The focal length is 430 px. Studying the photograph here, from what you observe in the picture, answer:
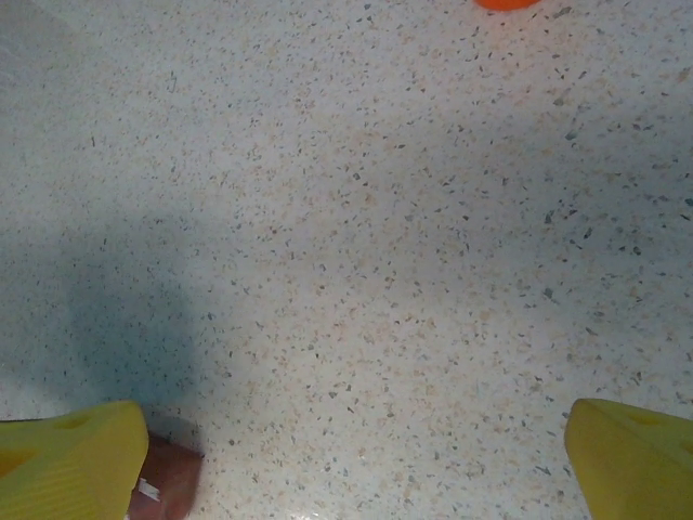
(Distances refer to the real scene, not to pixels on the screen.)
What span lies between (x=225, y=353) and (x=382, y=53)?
0.634 feet

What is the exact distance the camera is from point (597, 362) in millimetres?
159

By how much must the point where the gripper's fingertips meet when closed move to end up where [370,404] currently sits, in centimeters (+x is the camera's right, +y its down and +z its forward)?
(0.9, 3.1, 10.6)

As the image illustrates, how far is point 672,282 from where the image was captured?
152 millimetres

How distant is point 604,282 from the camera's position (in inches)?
6.40

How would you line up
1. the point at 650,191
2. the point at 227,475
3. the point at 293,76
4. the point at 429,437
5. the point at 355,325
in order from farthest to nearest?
the point at 293,76, the point at 227,475, the point at 355,325, the point at 429,437, the point at 650,191

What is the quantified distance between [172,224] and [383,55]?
17.8 centimetres

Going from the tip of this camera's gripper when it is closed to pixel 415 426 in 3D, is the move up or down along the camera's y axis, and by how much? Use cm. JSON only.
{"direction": "down", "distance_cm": 3.7}

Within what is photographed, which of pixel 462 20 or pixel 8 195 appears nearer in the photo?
pixel 462 20

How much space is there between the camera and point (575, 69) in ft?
0.601

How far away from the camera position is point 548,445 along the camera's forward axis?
6.34 inches

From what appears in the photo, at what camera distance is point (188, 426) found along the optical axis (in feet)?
0.826

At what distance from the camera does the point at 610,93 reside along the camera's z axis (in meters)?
0.175

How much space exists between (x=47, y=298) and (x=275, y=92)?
0.871 feet

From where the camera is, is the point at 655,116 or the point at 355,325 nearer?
the point at 655,116

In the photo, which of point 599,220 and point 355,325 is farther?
point 355,325

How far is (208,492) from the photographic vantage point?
235 mm

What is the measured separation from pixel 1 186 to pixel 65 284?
0.616 ft

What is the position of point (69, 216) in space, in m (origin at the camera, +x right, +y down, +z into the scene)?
(-0.241, -0.042, 0.363)

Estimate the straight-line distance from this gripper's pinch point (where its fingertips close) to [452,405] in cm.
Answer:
10.1

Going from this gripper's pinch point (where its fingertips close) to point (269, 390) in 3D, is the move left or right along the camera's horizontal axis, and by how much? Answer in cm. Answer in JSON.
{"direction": "left", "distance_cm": 4.4}

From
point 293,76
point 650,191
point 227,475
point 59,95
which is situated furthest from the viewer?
point 59,95

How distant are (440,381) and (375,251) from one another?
0.228 feet

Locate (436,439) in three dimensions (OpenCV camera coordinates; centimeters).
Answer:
(3.8, 7.5, 18.1)

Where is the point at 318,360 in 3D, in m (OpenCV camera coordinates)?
(-0.015, 0.049, 0.217)

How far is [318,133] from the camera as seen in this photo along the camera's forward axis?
0.808 feet

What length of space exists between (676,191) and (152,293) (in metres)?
0.295
